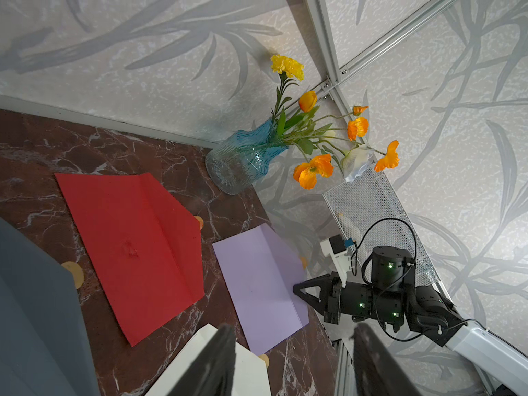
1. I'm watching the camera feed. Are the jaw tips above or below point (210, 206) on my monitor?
Below
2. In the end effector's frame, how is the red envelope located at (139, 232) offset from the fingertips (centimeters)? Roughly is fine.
23 left, 10 down, 23 forward
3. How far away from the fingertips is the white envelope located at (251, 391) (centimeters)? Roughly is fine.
39
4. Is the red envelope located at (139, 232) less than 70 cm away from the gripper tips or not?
Yes
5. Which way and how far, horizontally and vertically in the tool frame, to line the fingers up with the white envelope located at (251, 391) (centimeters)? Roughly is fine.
7 left, 35 down
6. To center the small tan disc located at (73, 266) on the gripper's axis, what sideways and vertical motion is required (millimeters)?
202 left, 54 down
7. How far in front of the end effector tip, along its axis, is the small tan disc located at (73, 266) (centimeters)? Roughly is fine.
10
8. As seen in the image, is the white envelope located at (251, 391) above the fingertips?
No
